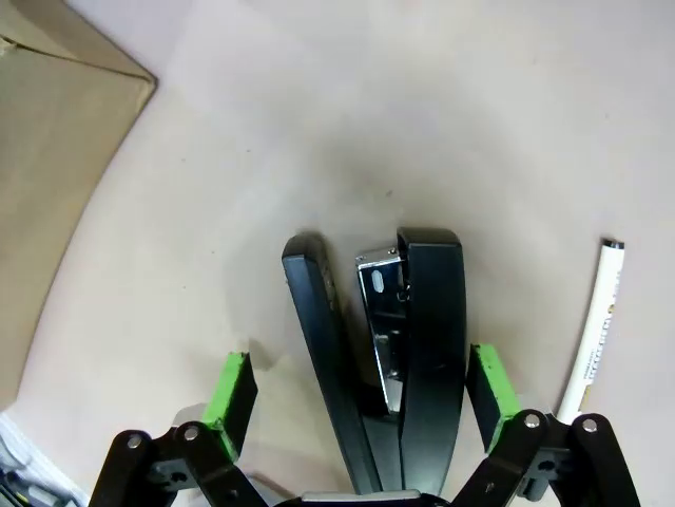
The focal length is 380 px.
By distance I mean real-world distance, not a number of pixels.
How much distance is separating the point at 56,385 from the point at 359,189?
0.670 ft

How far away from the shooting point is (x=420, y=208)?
0.133 m

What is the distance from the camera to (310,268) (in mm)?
114

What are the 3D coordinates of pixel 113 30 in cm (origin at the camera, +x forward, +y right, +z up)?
(12.3, -9.6, 9.9)

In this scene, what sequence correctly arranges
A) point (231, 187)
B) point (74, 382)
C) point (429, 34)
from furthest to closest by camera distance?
1. point (74, 382)
2. point (231, 187)
3. point (429, 34)

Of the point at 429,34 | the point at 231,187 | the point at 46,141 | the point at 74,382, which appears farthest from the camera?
the point at 74,382

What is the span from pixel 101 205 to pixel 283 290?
0.088 metres

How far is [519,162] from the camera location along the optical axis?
0.125 meters

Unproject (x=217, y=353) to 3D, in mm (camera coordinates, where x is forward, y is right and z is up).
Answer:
(156, -52, -39)

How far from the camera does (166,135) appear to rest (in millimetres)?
134

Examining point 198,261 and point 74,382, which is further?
point 74,382

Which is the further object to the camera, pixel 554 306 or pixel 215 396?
pixel 554 306

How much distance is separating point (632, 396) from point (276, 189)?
0.644 feet

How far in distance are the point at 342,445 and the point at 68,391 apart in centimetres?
16.5

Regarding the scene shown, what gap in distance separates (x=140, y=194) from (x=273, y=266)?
63mm

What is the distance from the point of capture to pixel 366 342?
14.7 centimetres

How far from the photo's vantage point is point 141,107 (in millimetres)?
130

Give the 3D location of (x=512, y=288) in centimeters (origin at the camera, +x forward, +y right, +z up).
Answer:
(13.8, 6.7, -1.1)

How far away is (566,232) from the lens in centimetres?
13.0

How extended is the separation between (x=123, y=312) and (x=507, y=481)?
0.534 feet

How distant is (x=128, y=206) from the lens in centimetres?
14.3

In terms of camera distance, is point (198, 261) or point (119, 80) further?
point (198, 261)

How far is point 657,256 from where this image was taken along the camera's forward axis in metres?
0.127
